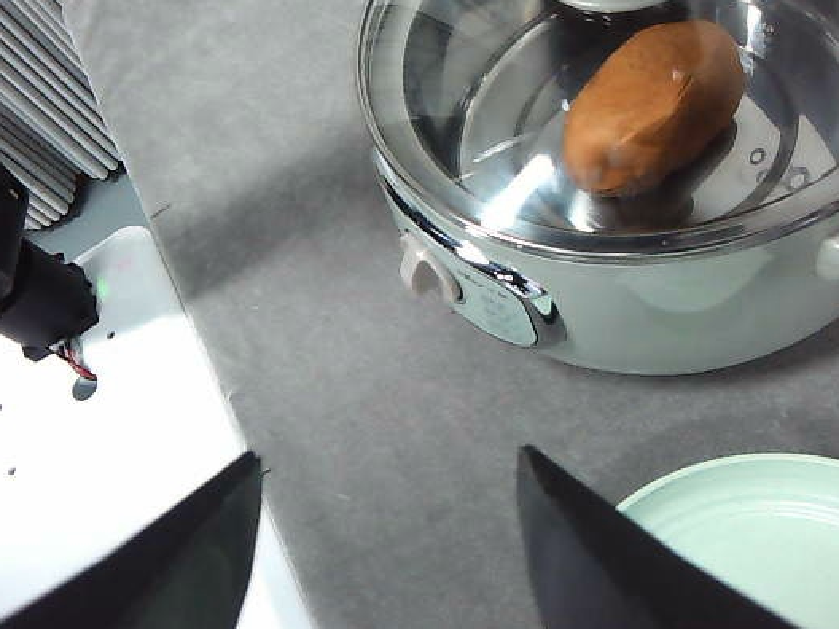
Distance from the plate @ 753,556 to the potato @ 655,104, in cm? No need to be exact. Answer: 20 centimetres
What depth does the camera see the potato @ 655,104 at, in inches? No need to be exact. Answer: 12 inches
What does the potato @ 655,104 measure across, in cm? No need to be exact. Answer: 6 centimetres
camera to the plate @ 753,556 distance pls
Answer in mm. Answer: 310 millimetres
